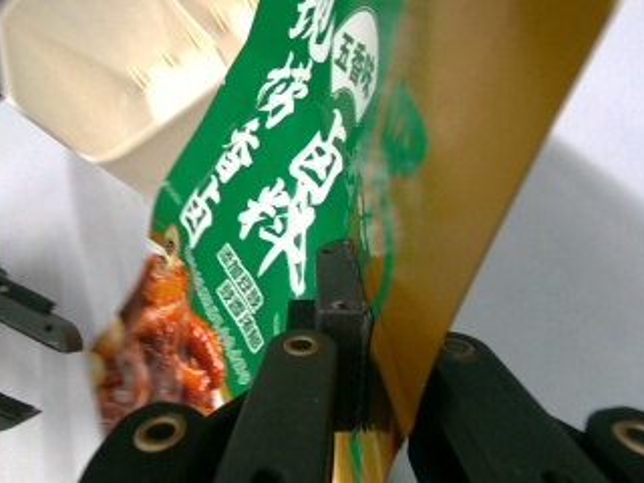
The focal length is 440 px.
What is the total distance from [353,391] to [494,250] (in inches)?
4.84

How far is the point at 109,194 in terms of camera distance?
290 mm

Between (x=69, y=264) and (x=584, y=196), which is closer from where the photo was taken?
(x=584, y=196)

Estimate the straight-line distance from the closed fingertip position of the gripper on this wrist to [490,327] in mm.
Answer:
84

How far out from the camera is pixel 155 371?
201mm

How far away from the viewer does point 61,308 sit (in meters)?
0.254

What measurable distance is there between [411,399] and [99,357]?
0.208 metres

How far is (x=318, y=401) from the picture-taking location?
5.8 centimetres

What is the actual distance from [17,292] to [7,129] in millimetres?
291

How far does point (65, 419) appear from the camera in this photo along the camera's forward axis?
21.4 centimetres

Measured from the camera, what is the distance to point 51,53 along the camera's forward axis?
27.5 centimetres

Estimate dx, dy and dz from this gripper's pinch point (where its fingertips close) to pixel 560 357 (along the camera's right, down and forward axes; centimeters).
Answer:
(7.7, 3.4, 4.1)

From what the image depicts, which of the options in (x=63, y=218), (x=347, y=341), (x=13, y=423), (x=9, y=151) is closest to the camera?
(x=347, y=341)

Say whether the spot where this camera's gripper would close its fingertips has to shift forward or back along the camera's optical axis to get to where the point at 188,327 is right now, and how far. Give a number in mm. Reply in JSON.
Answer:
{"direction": "forward", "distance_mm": 84}

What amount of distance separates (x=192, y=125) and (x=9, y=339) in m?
0.172

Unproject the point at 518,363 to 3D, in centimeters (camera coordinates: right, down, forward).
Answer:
(7.0, 4.3, 15.8)

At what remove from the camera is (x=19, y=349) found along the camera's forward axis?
249mm

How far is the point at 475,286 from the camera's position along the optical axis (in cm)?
17.7

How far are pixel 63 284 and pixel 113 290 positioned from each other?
44 millimetres

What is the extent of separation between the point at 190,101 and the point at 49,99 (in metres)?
0.085

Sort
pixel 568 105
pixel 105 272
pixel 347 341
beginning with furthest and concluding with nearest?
pixel 105 272 > pixel 568 105 > pixel 347 341

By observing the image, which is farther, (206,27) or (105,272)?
(206,27)

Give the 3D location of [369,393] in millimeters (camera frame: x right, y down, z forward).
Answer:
(9, 28, 80)

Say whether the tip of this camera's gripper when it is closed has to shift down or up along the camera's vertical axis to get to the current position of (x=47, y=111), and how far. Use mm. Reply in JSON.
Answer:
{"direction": "up", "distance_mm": 73}

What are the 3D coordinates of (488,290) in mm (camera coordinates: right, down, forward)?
(65, 19, 174)

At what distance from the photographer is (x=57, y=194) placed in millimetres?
310
